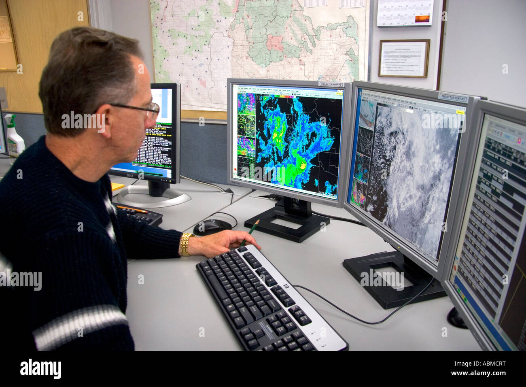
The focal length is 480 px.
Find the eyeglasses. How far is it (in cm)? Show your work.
Pixel: (149, 110)
Edges: (109, 103), (158, 111)
Span in the image = √((158 - 109)² + (111 - 103)²) = 50 px
Actual span ≈ 11.5 cm
Depth = focal length × actual span / span in the image = 480 × 11.5 / 50 = 110.4 cm
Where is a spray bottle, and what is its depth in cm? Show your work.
Pixel: (13, 138)
Edges: (9, 114), (13, 162)
Span in the image = √((13 - 9)² + (162 - 114)²) = 48 px
Actual span ≈ 21.3 cm
Depth = focal length × actual span / span in the image = 480 × 21.3 / 48 = 213.0 cm
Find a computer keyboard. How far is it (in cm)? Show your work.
Pixel: (266, 305)
Edges: (203, 260), (341, 350)
Span in the image = √((341 - 203)² + (350 - 260)²) = 165 px
Actual span ≈ 33.4 cm
Depth = focal length × actual span / span in the image = 480 × 33.4 / 165 = 97.2 cm
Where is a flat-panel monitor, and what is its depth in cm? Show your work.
Pixel: (406, 180)
Edges: (403, 302), (408, 87)
Span in the image = √((408 - 403)² + (302 - 87)²) = 215 px
Actual span ≈ 46.2 cm
Depth = focal length × actual span / span in the image = 480 × 46.2 / 215 = 103.1 cm
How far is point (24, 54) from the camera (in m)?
2.754
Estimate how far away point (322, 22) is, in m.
2.061
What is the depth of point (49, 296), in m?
0.822
